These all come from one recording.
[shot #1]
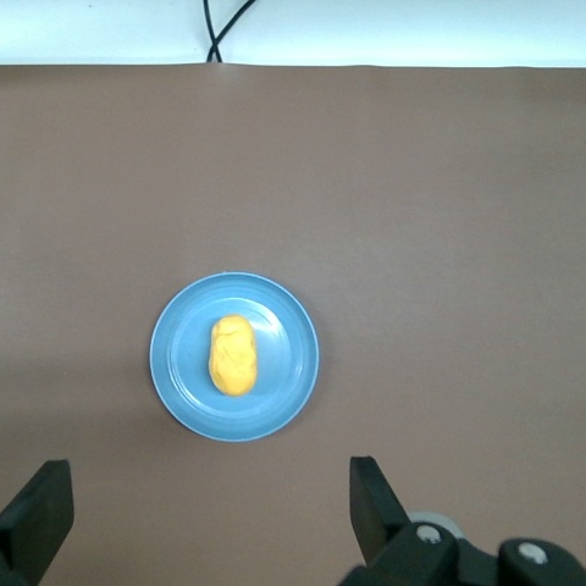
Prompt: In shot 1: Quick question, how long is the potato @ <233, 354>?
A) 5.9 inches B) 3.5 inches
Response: B)

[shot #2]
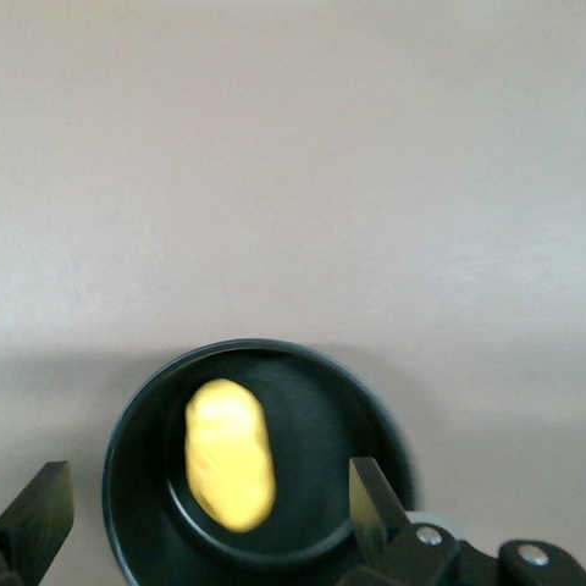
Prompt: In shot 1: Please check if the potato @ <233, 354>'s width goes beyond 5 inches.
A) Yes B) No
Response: B)

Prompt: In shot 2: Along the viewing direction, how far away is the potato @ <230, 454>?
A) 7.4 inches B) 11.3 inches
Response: B)

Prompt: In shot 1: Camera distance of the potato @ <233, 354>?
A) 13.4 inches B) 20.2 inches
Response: B)

